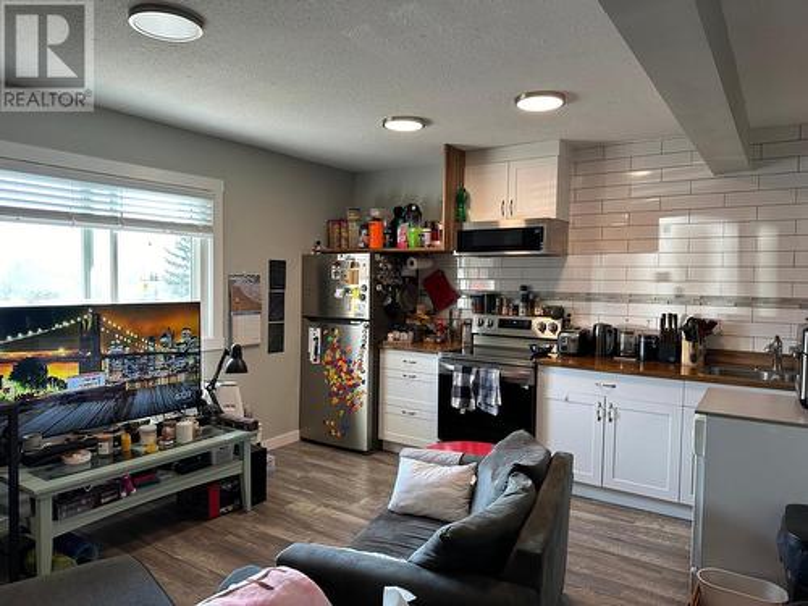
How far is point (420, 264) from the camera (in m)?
4.715
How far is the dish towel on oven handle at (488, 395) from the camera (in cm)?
384.4
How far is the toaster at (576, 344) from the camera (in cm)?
392.4
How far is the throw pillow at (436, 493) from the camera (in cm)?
245.7
